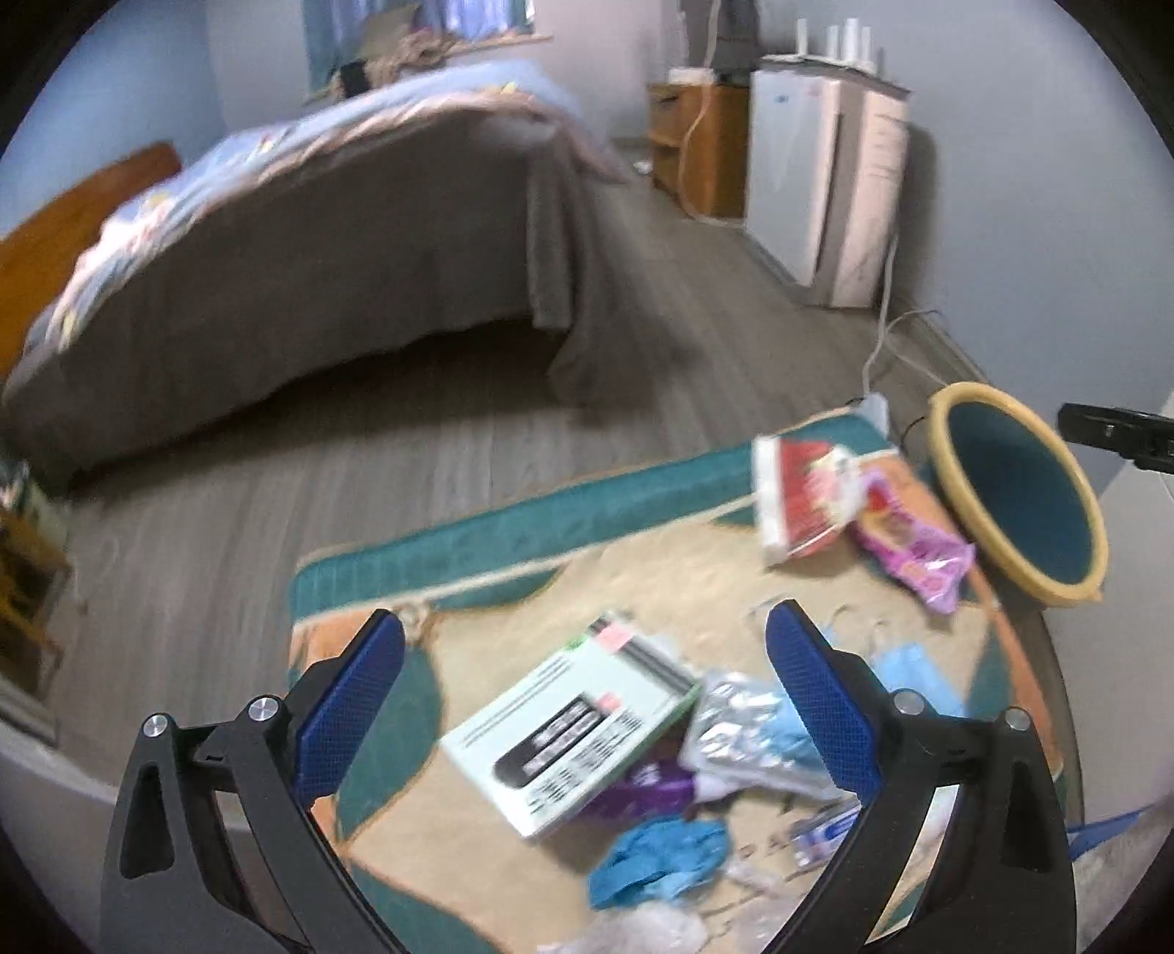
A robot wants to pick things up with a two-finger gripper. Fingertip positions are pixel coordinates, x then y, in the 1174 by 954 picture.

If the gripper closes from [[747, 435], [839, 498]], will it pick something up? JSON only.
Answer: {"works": false, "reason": "finger_hits_object"}

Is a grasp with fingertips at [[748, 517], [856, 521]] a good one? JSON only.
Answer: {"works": true}

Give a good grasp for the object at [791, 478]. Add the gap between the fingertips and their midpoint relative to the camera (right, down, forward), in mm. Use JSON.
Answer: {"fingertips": [[742, 478], [854, 523]], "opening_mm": 90, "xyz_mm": [149, 12, 295]}

